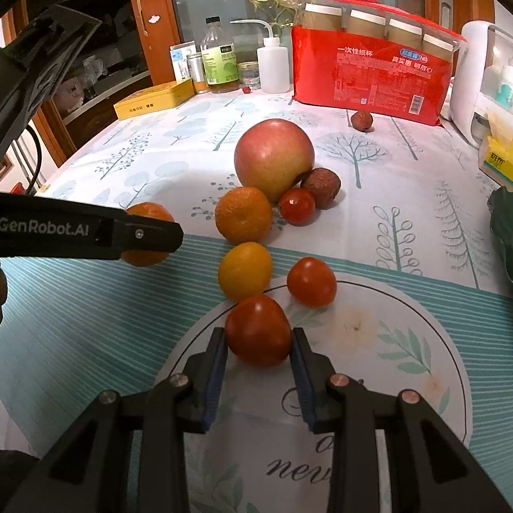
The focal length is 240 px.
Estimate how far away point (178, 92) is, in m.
0.39
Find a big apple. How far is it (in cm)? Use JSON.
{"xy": [274, 153], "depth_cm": 15.6}
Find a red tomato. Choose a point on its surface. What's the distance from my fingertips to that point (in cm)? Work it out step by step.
Where the fingertips would meet: pixel (259, 337), depth ≈ 12.9 cm
Red tomato: pixel (257, 330), depth ≈ 10.5 cm
Forward = object depth - fingertip depth = 10.5 - 12.9 = -2.4 cm
Right of the fingertips ≈ -0.1 cm
Down from the fingertips ≈ -1.0 cm
Distance = √(forward² + right² + down²) = √((-2.4)² + (-0.1)² + (-1.0)²) = 2.6 cm
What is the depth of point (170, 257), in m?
0.18
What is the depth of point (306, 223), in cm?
18.4
